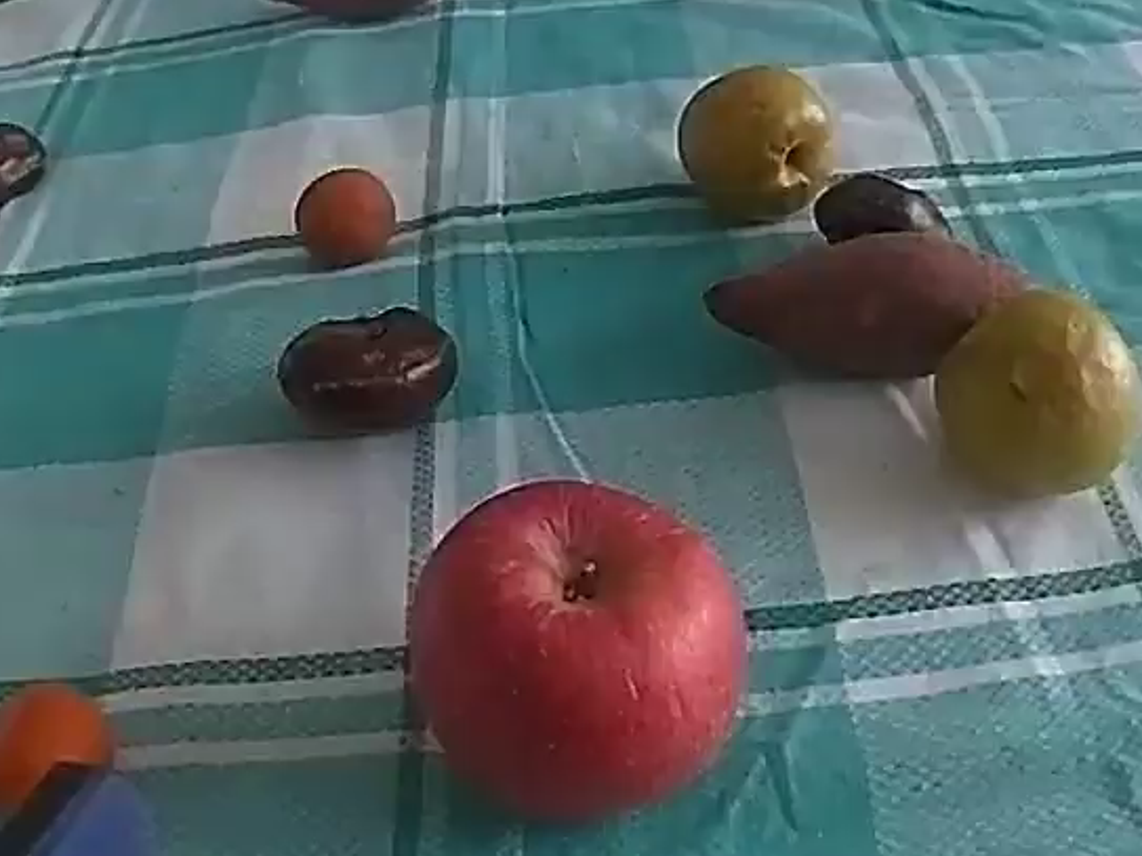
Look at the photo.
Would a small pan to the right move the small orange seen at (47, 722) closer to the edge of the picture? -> yes
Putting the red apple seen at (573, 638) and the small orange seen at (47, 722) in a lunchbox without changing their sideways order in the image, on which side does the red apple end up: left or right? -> right
